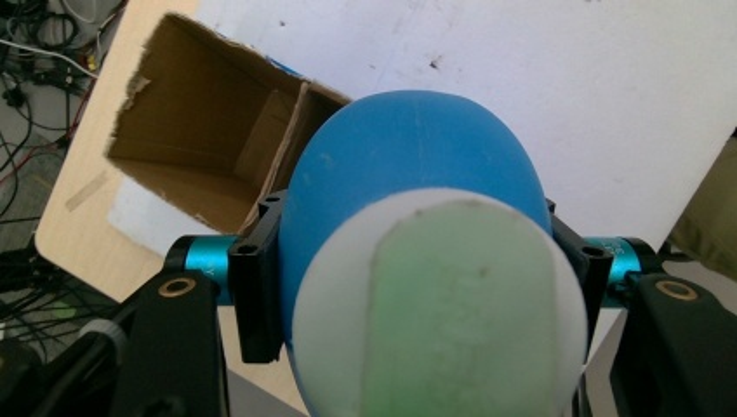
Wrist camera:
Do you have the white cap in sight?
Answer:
Yes.
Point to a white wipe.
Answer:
Not in view.
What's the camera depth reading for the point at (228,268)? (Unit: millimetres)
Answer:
~82 mm.
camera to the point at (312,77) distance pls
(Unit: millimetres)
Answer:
~369 mm.
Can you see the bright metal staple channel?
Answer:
No.
